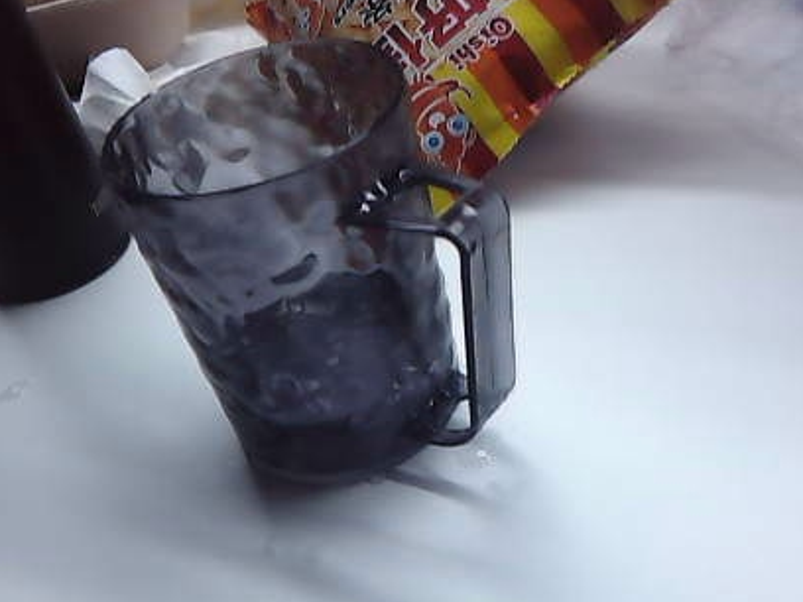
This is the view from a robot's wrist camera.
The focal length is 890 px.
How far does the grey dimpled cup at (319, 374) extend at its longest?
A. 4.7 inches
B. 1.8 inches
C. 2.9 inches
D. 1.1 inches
A

